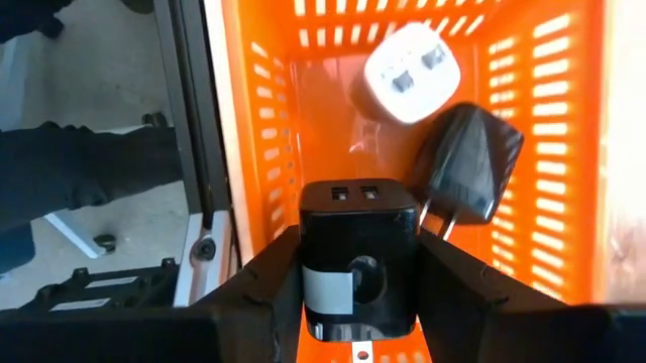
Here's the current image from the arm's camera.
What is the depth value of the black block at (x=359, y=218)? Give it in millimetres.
~83 millimetres
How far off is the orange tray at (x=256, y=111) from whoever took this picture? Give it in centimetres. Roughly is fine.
~10 centimetres
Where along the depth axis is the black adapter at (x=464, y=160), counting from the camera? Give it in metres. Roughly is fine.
~0.12 metres
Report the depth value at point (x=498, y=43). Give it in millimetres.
~137 millimetres
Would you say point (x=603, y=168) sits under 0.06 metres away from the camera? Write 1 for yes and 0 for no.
0
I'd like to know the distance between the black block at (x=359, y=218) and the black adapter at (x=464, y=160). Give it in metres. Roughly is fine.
~0.06 metres
